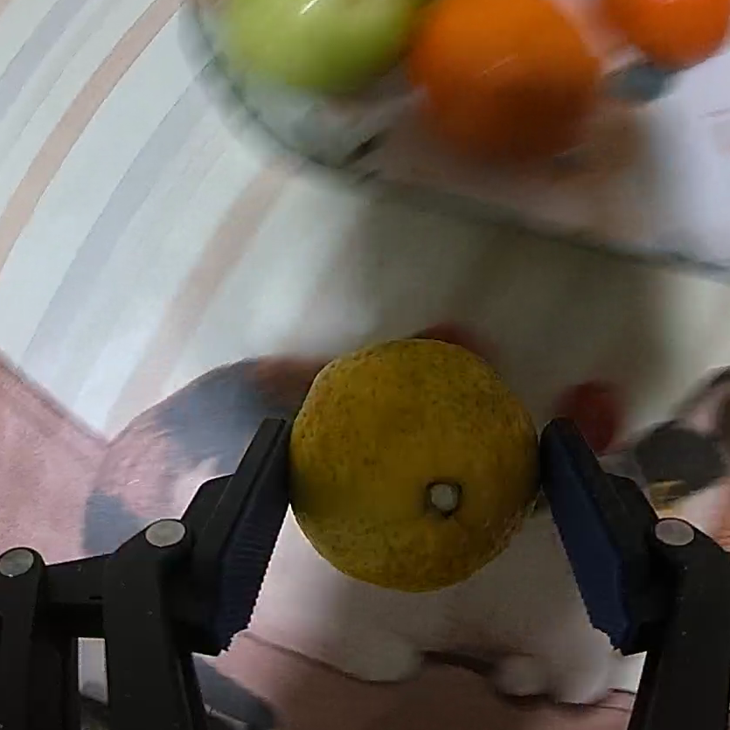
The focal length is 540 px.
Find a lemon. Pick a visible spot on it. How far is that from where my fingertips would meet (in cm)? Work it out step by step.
Where the fingertips would meet: pixel (414, 427), depth: about 13.1 cm
Lemon: pixel (413, 452), depth: about 9.6 cm
Ahead = object depth - fingertip depth = 9.6 - 13.1 = -3.5 cm
Right of the fingertips: about 0.0 cm
Down from the fingertips: about -0.4 cm
Distance = sqrt(ahead^2 + right^2 + down^2) = sqrt((-3.5)^2 + 0.0^2 + (-0.4)^2) = 3.5 cm
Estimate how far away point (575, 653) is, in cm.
18.9
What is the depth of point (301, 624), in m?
0.174
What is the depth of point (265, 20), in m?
0.131
